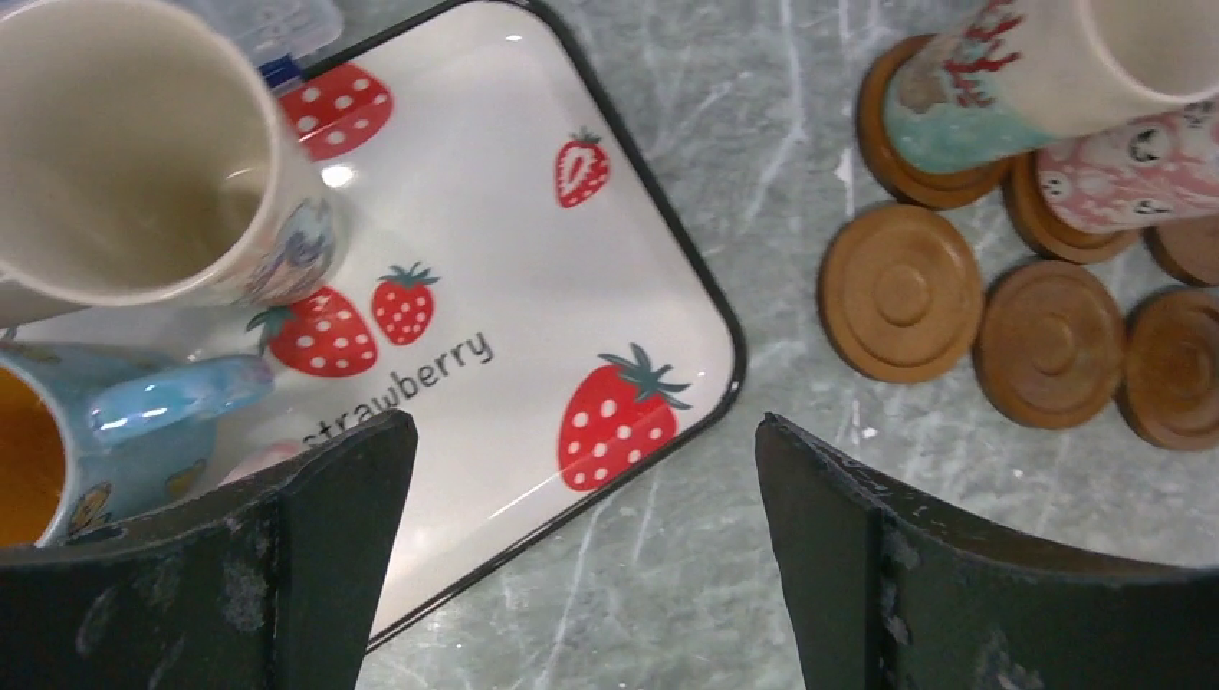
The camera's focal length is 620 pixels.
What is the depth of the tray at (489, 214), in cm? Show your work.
Real size: about 26.4 cm
Edge pixels: (218, 440), (643, 162)
Size in the image = sqrt((643 - 218)^2 + (440 - 162)^2) = 508 px
Depth = focal length * real size / size in the image = 620 * 26.4 / 508 = 32.2 cm
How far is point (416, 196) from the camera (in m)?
0.33
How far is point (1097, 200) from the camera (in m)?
0.36
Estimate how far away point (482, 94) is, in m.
0.34
